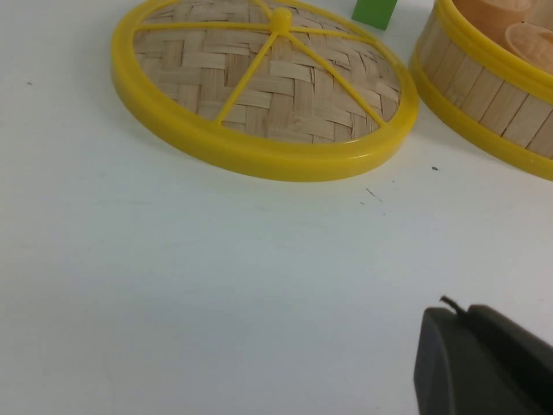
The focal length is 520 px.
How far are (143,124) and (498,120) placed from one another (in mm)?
246

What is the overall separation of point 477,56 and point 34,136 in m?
0.295

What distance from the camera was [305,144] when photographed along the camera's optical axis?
316 mm

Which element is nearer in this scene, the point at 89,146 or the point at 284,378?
the point at 284,378

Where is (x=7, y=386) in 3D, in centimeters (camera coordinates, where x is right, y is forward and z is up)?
(-10.2, 19.4, -6.8)

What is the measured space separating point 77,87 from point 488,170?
285 mm

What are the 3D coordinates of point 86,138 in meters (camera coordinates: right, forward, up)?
(-0.112, 0.302, 0.041)

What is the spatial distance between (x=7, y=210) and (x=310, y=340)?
16.0 centimetres

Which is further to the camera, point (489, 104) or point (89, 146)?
point (489, 104)

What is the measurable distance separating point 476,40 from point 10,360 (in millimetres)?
344

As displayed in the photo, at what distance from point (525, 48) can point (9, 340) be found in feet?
1.168

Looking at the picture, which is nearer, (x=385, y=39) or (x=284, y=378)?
(x=284, y=378)

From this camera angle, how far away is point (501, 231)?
0.329 metres

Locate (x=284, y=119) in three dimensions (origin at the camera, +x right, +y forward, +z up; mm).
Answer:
(5, 322, 54)

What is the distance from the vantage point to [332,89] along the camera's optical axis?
348mm

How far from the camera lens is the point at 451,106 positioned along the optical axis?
39.9cm

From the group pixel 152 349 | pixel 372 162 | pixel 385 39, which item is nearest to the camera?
pixel 152 349

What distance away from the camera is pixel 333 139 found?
32.5 cm

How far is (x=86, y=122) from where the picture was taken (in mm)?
312

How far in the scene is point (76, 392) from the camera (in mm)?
198

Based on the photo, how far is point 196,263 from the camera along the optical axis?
256 mm

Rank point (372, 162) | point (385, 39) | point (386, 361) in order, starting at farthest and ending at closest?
point (385, 39), point (372, 162), point (386, 361)

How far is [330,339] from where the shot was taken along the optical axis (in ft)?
0.796
